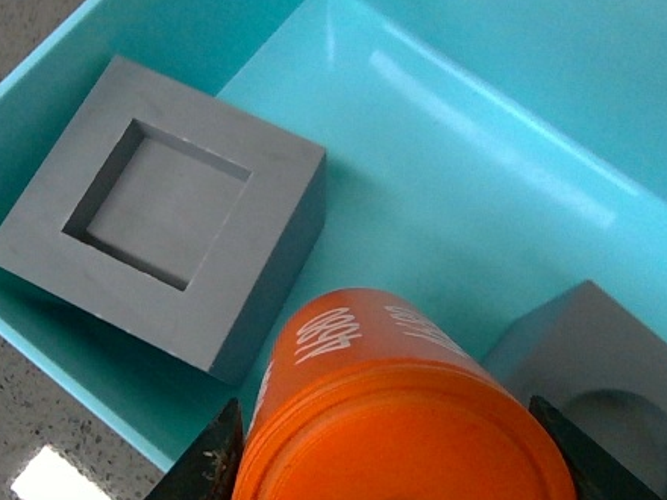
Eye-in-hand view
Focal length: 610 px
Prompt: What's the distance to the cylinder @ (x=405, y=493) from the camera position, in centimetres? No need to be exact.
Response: About 7cm.

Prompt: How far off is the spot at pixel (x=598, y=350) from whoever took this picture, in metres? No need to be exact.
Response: About 0.20m.

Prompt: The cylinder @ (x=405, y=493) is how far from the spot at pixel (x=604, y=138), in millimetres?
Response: About 265mm.

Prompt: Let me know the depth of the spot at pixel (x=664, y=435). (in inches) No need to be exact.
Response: About 8in.

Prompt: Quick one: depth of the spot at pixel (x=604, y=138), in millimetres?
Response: About 295mm.

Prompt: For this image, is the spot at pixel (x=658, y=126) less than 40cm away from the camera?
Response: Yes.

